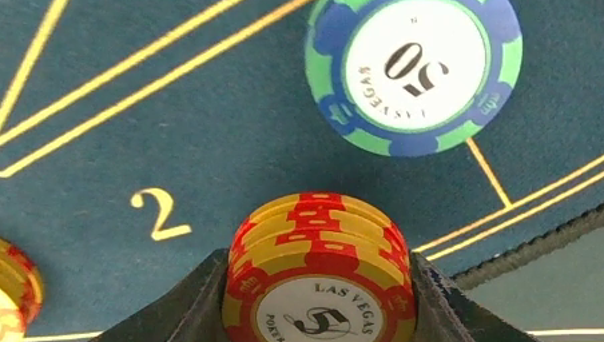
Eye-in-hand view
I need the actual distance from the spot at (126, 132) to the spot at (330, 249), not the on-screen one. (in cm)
5.7
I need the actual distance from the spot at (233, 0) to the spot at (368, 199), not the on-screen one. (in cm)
6.0
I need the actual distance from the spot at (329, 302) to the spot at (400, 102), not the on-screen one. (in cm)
4.3
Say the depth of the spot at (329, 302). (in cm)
11.9
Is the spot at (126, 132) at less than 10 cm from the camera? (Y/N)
N.
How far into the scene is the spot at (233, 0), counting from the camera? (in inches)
4.7
